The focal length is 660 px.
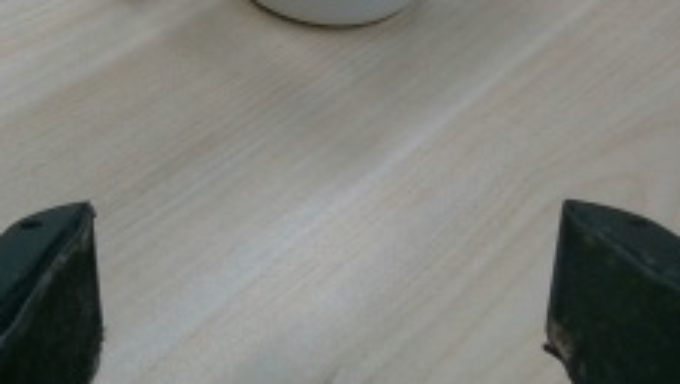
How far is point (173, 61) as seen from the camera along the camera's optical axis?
0.628 feet

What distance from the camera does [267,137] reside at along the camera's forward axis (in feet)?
0.589

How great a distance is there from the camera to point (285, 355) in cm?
14.3

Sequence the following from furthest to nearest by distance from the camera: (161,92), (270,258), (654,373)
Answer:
(161,92), (270,258), (654,373)

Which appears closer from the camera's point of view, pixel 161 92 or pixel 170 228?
pixel 170 228

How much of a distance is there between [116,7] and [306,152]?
0.082 meters

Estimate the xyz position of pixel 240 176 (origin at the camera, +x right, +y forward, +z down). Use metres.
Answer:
(-0.026, 0.170, -0.004)

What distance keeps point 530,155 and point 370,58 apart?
2.19 inches

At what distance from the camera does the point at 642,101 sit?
0.211 meters

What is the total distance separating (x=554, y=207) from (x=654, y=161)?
1.52 inches

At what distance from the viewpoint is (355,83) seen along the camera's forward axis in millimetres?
197

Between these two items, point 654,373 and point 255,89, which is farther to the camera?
point 255,89

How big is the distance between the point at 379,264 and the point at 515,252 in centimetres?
3.5

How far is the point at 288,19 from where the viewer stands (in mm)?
210

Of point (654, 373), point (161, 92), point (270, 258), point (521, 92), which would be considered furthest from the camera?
point (521, 92)

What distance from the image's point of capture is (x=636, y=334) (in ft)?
0.272

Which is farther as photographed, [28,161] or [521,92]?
[521,92]

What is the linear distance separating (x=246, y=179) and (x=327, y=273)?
0.111 feet

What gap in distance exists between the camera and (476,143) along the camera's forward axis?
190mm

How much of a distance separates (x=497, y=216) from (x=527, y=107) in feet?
0.142

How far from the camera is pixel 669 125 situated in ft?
0.676

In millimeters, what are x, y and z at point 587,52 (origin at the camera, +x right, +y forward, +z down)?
(80, 221, -45)

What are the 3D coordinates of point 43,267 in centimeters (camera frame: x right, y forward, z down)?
(-3.5, 7.5, 0.9)
